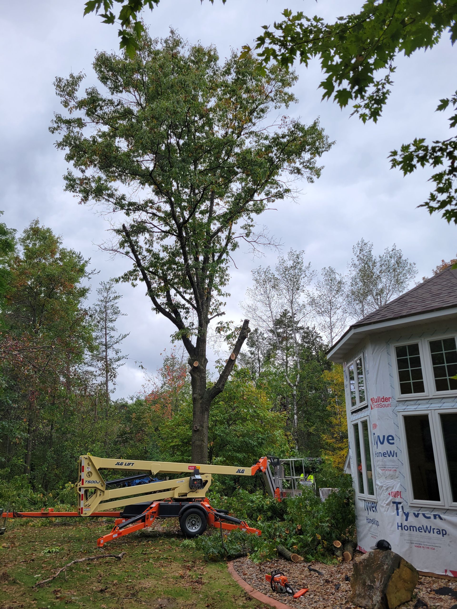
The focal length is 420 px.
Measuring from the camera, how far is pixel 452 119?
418 cm

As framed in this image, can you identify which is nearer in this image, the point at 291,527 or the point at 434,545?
the point at 434,545

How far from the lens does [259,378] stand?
56.7 feet

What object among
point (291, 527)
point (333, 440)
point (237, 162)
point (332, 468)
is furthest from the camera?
point (333, 440)

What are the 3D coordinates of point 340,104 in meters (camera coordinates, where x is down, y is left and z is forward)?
(-1.81, -1.02, 3.80)

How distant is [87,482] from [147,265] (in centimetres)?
725

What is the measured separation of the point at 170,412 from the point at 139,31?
2626cm

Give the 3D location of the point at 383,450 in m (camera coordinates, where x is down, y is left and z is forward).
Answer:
(2.51, -2.66, 7.19)

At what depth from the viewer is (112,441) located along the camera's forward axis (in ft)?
73.2

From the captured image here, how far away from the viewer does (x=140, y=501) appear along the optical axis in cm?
912

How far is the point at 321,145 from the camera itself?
1466 cm

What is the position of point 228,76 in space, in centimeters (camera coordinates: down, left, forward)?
(-779, 1, 1429)

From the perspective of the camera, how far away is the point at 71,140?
44.4 feet

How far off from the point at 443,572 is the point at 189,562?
4137mm

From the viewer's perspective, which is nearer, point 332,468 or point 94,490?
point 94,490

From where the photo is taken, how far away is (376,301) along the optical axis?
2734cm

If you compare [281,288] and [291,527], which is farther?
[281,288]

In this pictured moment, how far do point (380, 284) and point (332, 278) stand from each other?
122 inches

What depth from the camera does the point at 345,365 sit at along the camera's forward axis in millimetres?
9773

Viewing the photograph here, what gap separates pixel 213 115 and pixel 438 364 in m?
10.6

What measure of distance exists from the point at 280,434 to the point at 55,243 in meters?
15.7

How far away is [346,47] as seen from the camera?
3812 millimetres

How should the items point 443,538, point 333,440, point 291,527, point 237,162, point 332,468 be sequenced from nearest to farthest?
point 443,538
point 291,527
point 237,162
point 332,468
point 333,440
